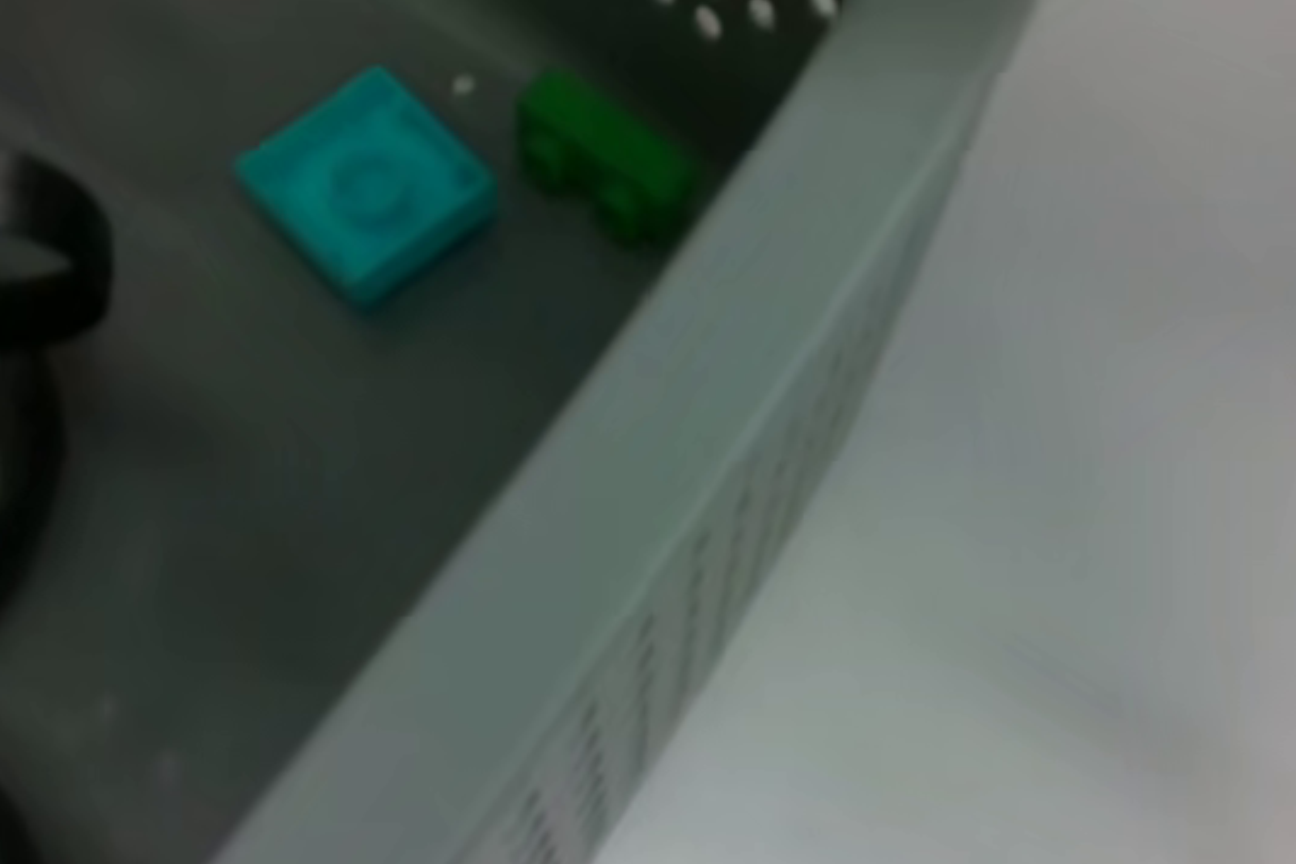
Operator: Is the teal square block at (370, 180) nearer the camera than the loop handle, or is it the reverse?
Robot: The loop handle
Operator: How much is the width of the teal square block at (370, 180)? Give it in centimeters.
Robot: ~3.4 centimetres
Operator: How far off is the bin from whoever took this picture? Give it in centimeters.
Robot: ~8.5 centimetres
